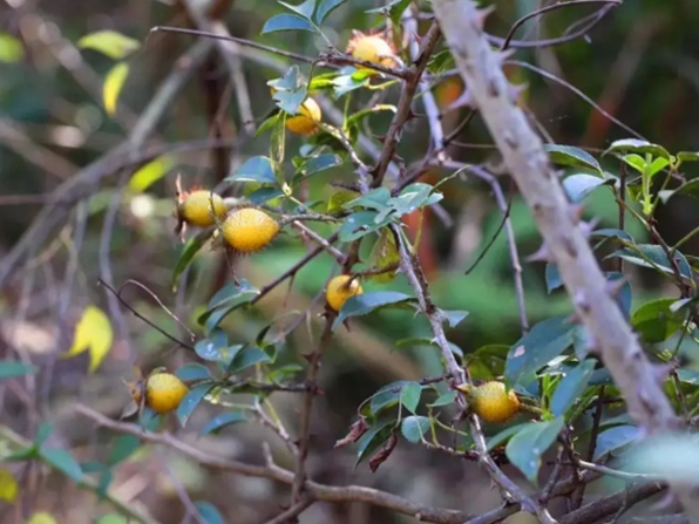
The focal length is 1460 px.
Input: What distance is there between the yellow fruit at 491,401 and the yellowing leaf at 93,337?
[1] 56.0 centimeters
[2] 36.4 centimeters
Output: [2]
Input: In terms of distance to the camera, which is greater: the yellowing leaf at 93,337 or point 502,121?
[1] point 502,121
[2] the yellowing leaf at 93,337
Output: [2]
Input: How far does the yellow fruit at 491,401 lie from the point of view of this shot?
[1] 127.2 centimeters
[2] 61.1 centimeters
[3] 29.3 centimeters
Output: [2]
Input: Which is closer to the camera if you compare point 561,222 and point 371,172?
[1] point 561,222
[2] point 371,172
Output: [1]
Input: How far off is point 561,222 from point 229,232?
[1] 17.7 centimeters
[2] 9.7 centimeters
[3] 32.3 centimeters
[4] 58.9 centimeters
Output: [1]
Input: Tell me the distance from the camera to point 229,232.
[1] 64.4 centimeters
[2] 115.5 centimeters
[3] 35.9 centimeters
Output: [1]
